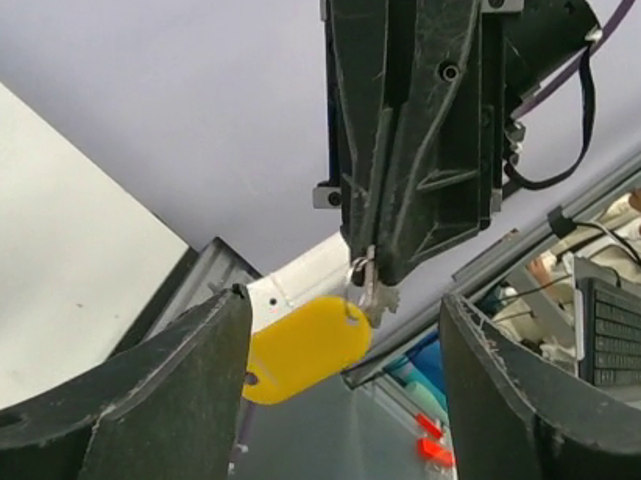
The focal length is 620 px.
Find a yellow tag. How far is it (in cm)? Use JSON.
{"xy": [325, 335], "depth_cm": 17.2}
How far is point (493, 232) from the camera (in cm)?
85.4
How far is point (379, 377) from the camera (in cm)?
94.4
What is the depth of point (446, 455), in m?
0.994
